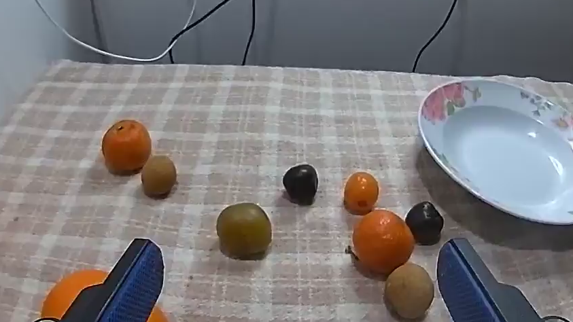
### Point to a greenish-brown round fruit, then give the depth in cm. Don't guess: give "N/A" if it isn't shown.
(x=245, y=229), 24.2 cm

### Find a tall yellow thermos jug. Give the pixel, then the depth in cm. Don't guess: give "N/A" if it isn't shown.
N/A

